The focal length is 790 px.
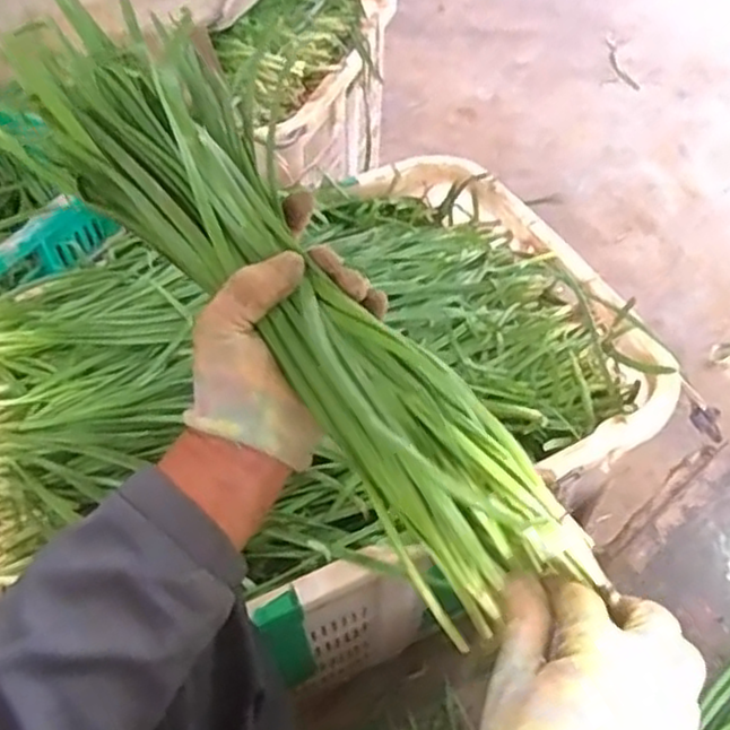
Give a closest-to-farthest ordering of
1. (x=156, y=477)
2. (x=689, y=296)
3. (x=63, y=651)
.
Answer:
(x=63, y=651)
(x=156, y=477)
(x=689, y=296)

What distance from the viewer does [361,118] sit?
133.2 centimetres

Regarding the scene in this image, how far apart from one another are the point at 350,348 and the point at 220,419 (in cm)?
8.0

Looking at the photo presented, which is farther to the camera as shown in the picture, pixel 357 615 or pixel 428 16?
pixel 428 16

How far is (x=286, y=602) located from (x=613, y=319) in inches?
17.42

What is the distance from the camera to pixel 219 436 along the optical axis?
1.407 feet

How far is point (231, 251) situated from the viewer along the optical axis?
0.444m

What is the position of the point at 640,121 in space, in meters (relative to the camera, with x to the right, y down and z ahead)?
(0.591, -0.522, 1.690)

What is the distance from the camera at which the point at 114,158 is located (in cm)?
46.2

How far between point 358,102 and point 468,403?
0.974 meters

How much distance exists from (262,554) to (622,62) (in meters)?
1.639

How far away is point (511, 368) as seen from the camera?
0.795 metres

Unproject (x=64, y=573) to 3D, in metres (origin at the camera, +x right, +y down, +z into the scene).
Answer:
(-0.154, 0.107, 0.406)

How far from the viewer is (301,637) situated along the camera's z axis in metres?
0.718

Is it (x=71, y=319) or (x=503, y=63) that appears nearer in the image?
(x=71, y=319)

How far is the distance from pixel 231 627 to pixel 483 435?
0.182 metres

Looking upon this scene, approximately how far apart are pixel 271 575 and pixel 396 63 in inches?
58.54

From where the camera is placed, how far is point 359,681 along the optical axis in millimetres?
951

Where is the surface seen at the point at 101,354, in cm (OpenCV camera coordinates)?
(-25.1, -1.0, 75.6)

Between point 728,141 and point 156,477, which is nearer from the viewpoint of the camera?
point 156,477

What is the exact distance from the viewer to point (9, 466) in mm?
667

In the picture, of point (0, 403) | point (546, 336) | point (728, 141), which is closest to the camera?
point (0, 403)

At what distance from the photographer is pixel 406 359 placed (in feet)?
1.383
